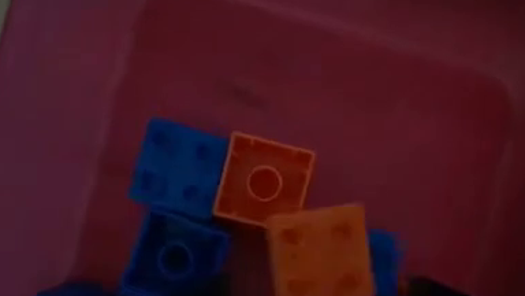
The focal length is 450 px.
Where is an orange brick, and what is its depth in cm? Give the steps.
Position in the image: (270, 166)
Endpoints: (223, 173), (305, 193)
Span in the image = √((305 − 223)² + (193 − 173)²) = 84 px
Actual span ≈ 3.2 cm
Depth = focal length × actual span ÷ span in the image = 450 × 3.2 ÷ 84 = 17.1 cm
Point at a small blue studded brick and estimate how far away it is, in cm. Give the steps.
Position in the image: (182, 158)
Endpoints: (168, 210), (191, 129)
Span in the image = √((191 − 168)² + (210 − 129)²) = 84 px
Actual span ≈ 3.2 cm
Depth = focal length × actual span ÷ span in the image = 450 × 3.2 ÷ 84 = 17.1 cm
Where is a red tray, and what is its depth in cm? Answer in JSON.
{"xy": [464, 80], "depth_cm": 18.9}
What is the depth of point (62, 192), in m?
0.186
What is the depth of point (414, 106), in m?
0.190
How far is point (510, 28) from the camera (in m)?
0.176
